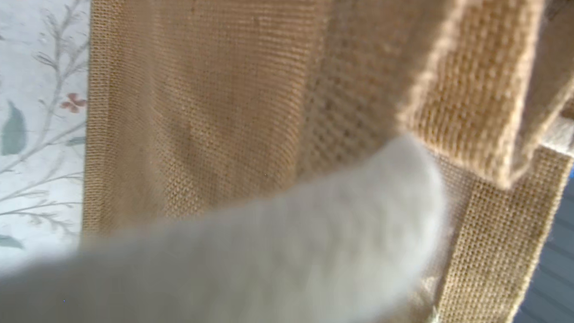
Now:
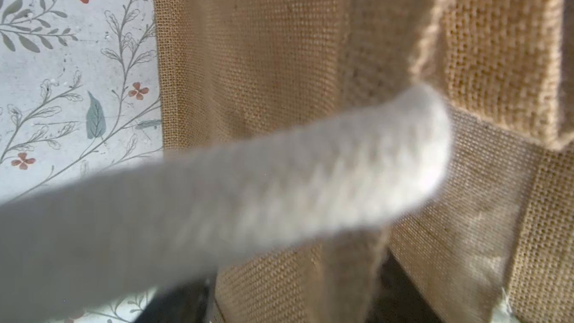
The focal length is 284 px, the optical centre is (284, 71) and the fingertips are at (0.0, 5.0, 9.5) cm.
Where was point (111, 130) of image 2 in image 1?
[34, 146]
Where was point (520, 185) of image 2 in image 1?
[455, 210]
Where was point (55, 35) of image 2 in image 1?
out of view
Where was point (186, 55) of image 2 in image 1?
[125, 53]
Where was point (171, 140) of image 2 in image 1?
[95, 149]
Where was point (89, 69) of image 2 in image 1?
[14, 74]
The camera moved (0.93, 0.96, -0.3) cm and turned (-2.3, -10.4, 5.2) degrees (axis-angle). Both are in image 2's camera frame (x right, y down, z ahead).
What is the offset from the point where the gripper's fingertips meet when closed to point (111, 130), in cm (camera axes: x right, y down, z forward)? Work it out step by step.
Same point in image 1: (34, 146)
Lens distortion: small
With the camera's turn undone = (34, 146) rotated by (2.3, 10.4, -5.2) degrees = (121, 143)
Disparity in y = 143 - 130 = 13 px
Pixels from centre = 143 - 71 = 72 px
Depth = (focal length * move down - pixels from centre * move ahead) / disparity = (284 * 0.96 - 72 * (-0.3)) / 13 = (272.64 - (-21.6)) / 13 = 294.24 / 13 = 22.6 cm
Right of the camera ~ -13.7 cm
Down from the camera ~ 4.4 cm
From the fingertips = (right, down, depth) - fingertips = (-13.7, 4.4, 22.6) - (0.0, 5.0, 9.5) = (-13.7, -0.6, 13.1) cm
Between the fingers? no
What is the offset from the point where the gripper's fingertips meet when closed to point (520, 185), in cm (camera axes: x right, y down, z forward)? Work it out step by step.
Same point in image 1: (455, 210)
Lens distortion: small, but non-square pixels can throw off triangulation
Depth by eye ~ 14.0 cm
Right of the camera ~ 11.7 cm
Down from the camera ~ 5.3 cm
From the fingertips = (right, down, depth) - fingertips = (11.7, 5.3, 14.0) - (0.0, 5.0, 9.5) = (11.7, 0.3, 4.5) cm
Between the fingers? no
